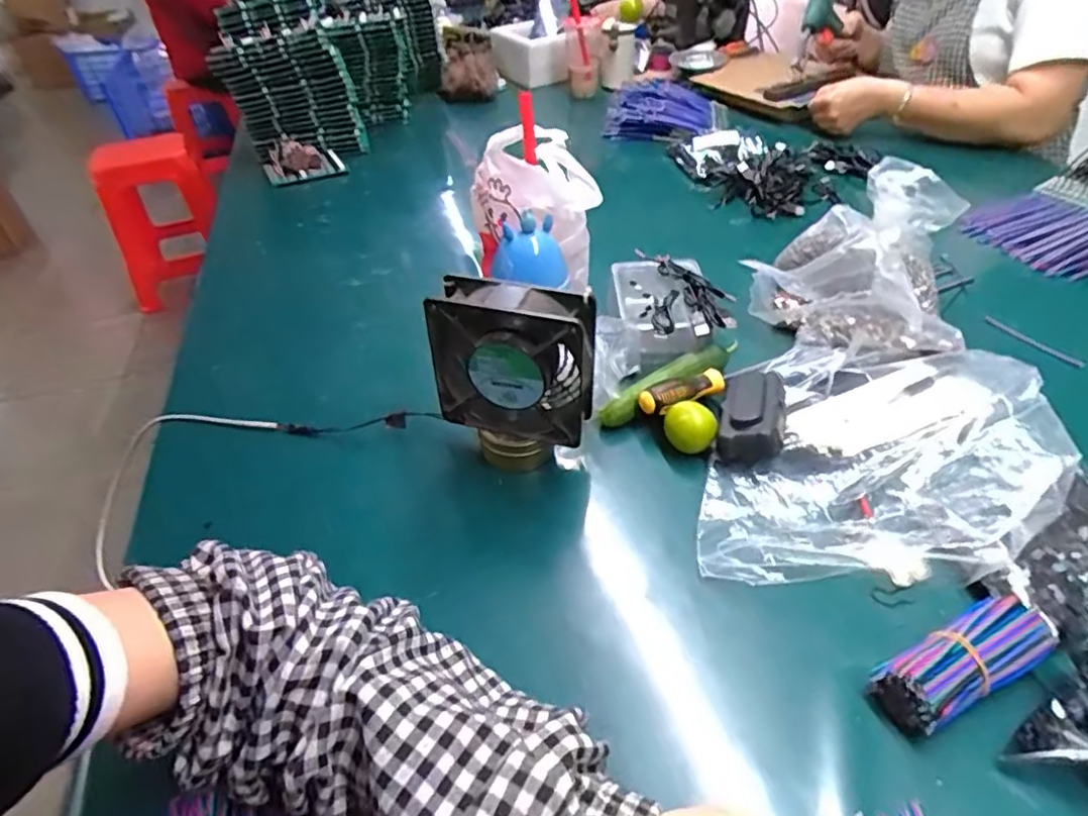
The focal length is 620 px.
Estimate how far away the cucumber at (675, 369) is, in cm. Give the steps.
Edge pixels: (599, 421), (737, 342)
Real span ≈ 14.7 cm
Apparent span = √((737 - 599)² + (421 - 342)²) = 159 px
Depth = focal length × real span / apparent span = 620 × 14.7 / 159 = 57.3 cm
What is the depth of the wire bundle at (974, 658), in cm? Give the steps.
Edge pixels: (884, 715), (1043, 612)
Real span ≈ 11.1 cm
Apparent span = √((1043 - 884)² + (715 - 612)²) = 189 px
Depth = focal length × real span / apparent span = 620 × 11.1 / 189 = 36.4 cm
